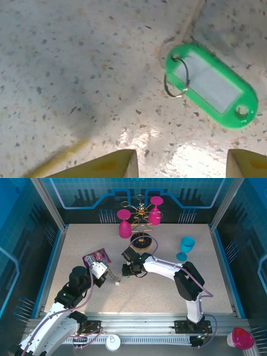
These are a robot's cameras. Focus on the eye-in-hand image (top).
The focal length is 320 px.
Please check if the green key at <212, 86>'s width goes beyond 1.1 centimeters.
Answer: Yep
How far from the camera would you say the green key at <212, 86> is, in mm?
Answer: 149 millimeters
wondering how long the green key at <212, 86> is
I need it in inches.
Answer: 1.9 inches
